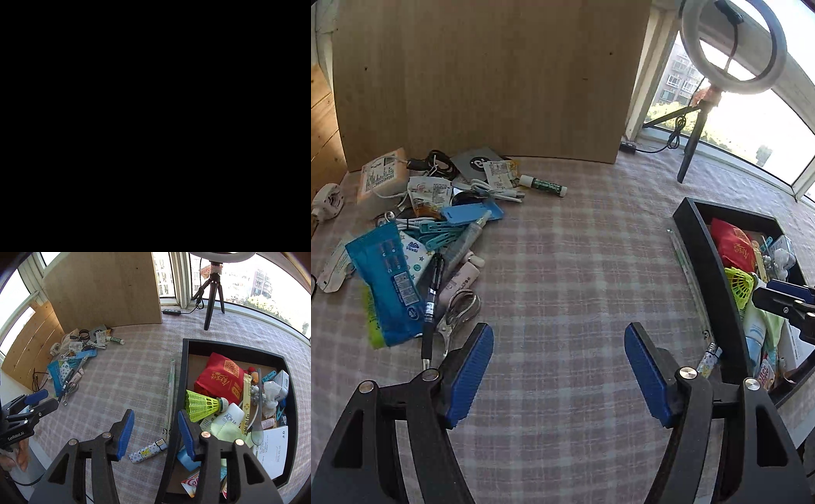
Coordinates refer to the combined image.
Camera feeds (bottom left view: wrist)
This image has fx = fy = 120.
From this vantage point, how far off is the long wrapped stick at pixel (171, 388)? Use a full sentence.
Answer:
The distance between the lens and the long wrapped stick at pixel (171, 388) is 0.259 metres.
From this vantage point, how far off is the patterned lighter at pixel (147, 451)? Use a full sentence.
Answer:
The distance between the lens and the patterned lighter at pixel (147, 451) is 0.198 metres.
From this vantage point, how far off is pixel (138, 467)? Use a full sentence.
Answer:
The distance between the lens and pixel (138, 467) is 0.196 metres.
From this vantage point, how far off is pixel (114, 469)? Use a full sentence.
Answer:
The distance between the lens and pixel (114, 469) is 0.198 metres.
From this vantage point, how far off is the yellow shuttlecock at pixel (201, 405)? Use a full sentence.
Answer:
The distance between the lens and the yellow shuttlecock at pixel (201, 405) is 0.172 metres.
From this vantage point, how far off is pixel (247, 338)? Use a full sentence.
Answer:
The distance between the lens and pixel (247, 338) is 0.287 metres.
